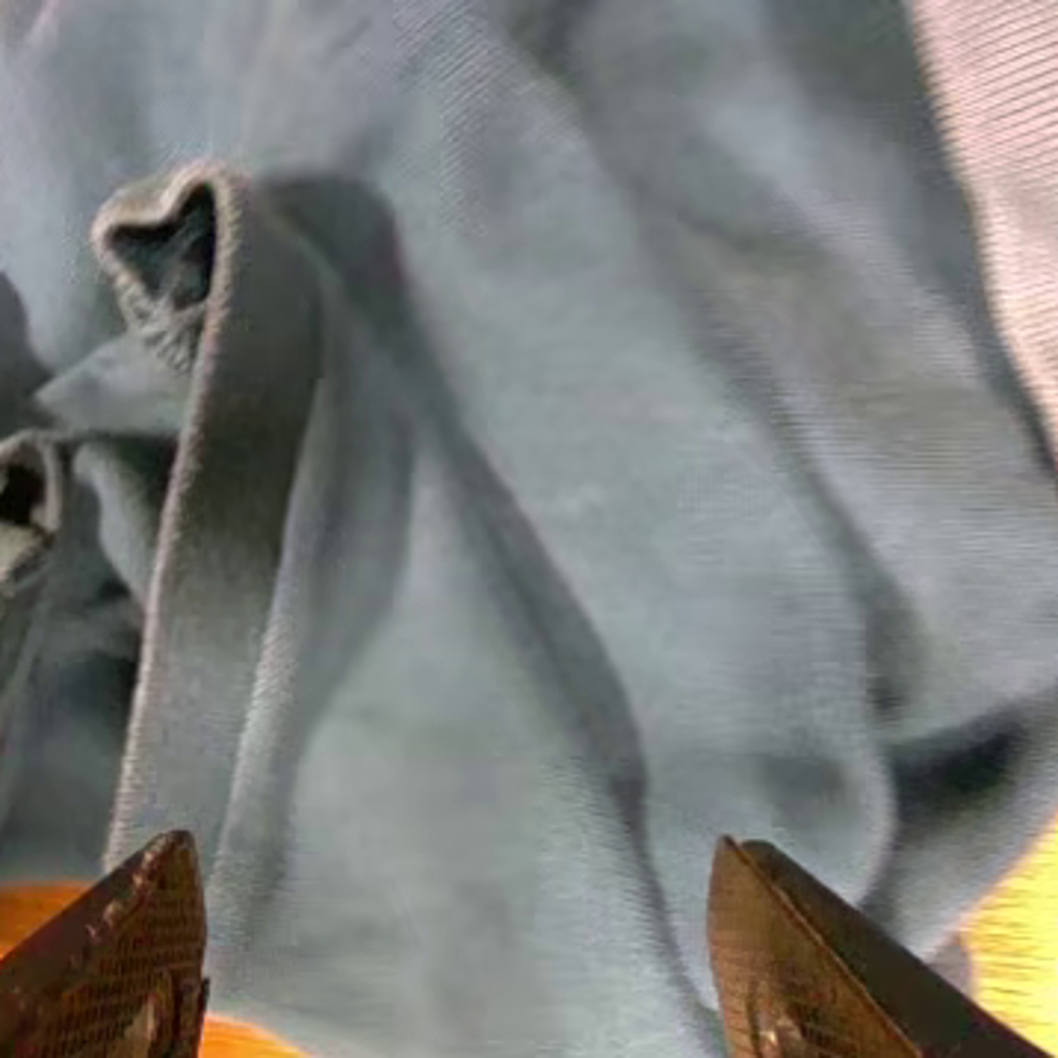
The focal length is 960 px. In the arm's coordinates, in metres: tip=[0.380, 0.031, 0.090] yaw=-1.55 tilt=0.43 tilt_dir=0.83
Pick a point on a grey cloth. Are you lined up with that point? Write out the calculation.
Grey cloth: pixel (477, 518)
Spot straight below the gripper: (597, 703)
Error right in the image ~ -0.020 m
Error up in the image ~ 0.027 m
Image right, in the arm's axes = (cos(yaw), sin(yaw)) = (cos(-1.55), sin(-1.55)) = (0.021, -1.000)
Image up, in the arm's axes = (-sin(yaw), cos(yaw)) = (1.000, 0.021)
Move = error right * image right + error up * image up = -0.020 * (0.021, -1.000) + 0.027 * (1.000, 0.021) = (0.027, 0.021) m
New position = tip + move = (0.380, 0.031) + (0.027, 0.021) = (0.407, 0.052) m
Length of the move = sqrt(0.027**2 + 0.021**2) = 0.034 m
Lined up (within 0.02 m)? 0.034 >= 0.02, so no
